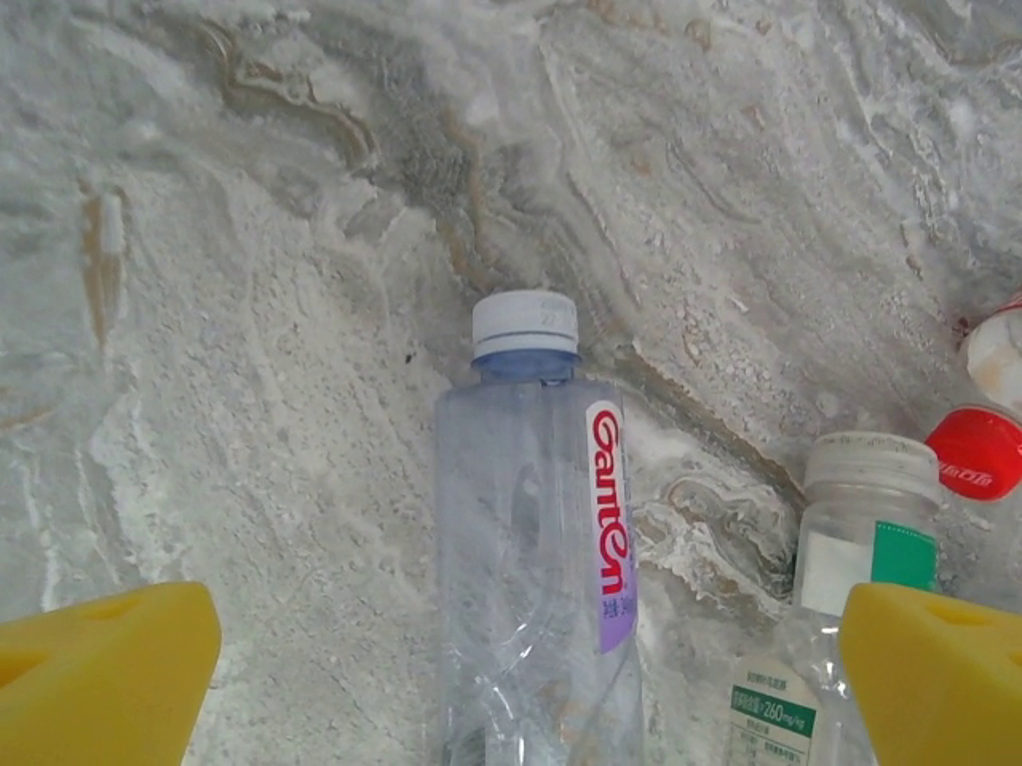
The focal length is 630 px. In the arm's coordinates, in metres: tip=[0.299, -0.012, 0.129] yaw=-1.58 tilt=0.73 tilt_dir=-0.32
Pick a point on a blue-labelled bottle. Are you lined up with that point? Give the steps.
Blue-labelled bottle: pixel (540, 677)
Going straight down, the gripper lands at: (445, 583)
Error right in the picture: about 0.022 m
Error up in the picture: about -0.022 m
Picture right, in the arm's axes = (cos(yaw), sin(yaw)) = (cos(-1.58), sin(-1.58)) = (-0.009, -1.000)
Picture up, in the arm's axes = (-sin(yaw), cos(yaw)) = (1.000, -0.009)
Move = error right * picture right + error up * picture up = 0.022 * (-0.009, -1.000) + (-0.022) * (1.000, -0.009) = (-0.022, -0.022) m
Target = tip + move = (0.299, -0.012) + (-0.022, -0.022) = (0.277, -0.034) m
Length of the move = sqrt((-0.022)^2 + (-0.022)^2) = 0.031 m
Lined up (within 0.02 m)? 0.031 >= 0.02, so no
